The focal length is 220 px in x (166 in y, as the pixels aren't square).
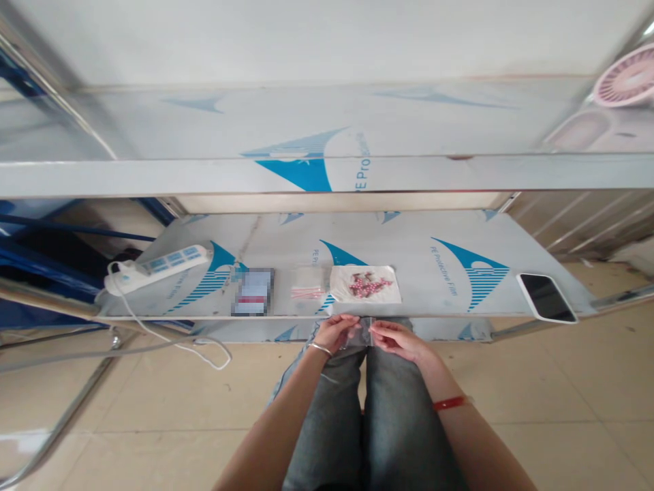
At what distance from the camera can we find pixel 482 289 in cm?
52.0

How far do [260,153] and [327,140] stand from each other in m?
0.057

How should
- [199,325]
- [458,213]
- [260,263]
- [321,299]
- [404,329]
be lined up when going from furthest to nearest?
[199,325], [458,213], [260,263], [321,299], [404,329]

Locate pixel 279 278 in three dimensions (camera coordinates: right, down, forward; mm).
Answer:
(-128, 117, 589)

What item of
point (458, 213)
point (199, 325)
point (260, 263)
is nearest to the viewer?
point (260, 263)

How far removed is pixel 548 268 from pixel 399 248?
37.5cm

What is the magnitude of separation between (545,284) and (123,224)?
1440 mm

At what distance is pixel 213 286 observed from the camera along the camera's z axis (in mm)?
573

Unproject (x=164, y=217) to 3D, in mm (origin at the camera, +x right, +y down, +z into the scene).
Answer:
(-595, -138, 817)

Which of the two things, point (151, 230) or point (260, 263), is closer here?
point (260, 263)

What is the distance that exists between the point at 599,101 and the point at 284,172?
0.377 m

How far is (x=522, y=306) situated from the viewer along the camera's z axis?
480 millimetres

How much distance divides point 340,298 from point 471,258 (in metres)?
0.398

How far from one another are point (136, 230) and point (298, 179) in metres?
1.053

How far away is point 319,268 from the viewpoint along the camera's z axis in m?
0.601

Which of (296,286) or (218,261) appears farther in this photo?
(218,261)

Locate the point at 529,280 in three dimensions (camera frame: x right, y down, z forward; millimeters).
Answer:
(508, 116, 529)

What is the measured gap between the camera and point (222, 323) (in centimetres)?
87.1

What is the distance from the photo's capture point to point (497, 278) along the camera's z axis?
544mm

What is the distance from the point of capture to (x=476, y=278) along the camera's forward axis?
54.9 centimetres

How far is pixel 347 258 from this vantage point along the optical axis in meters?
0.631

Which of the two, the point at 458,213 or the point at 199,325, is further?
the point at 199,325

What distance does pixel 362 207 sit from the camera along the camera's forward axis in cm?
79.2
